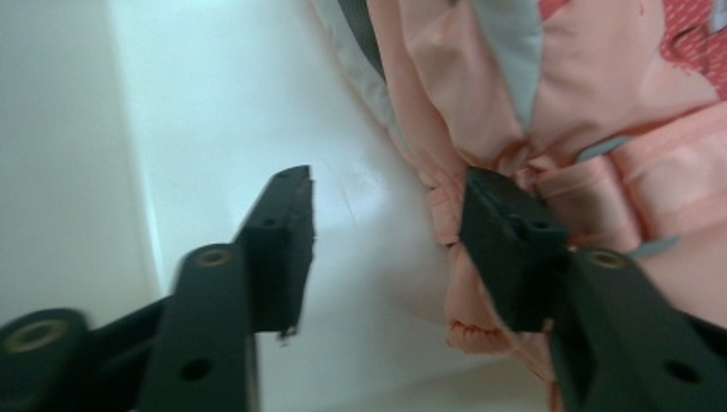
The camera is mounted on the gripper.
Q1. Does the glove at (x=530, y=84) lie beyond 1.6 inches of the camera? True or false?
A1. True.

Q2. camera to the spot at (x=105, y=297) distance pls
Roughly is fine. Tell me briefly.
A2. I'd say 6 inches.

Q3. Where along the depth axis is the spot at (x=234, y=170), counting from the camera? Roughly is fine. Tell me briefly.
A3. It's about 6 inches away.

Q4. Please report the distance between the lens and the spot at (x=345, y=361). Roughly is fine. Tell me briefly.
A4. I'd estimate 6 inches.

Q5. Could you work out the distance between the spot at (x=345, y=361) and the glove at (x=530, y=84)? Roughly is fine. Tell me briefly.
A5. It's about 5 inches.

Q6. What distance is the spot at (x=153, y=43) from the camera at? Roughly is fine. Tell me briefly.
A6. About 7 inches from the camera.

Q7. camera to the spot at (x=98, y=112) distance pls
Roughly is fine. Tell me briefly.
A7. Approximately 6 inches.

